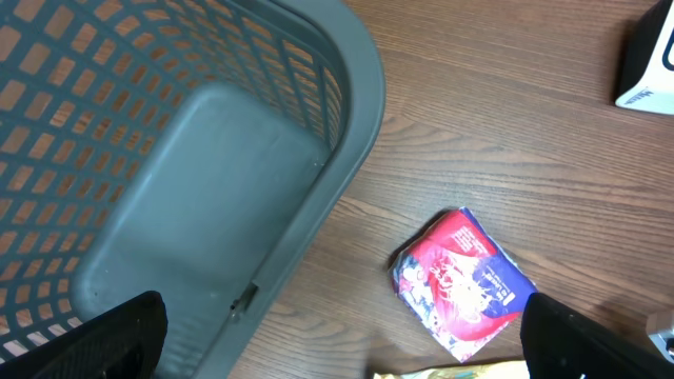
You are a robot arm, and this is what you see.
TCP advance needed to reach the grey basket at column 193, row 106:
15 inches
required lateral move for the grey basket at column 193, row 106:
left
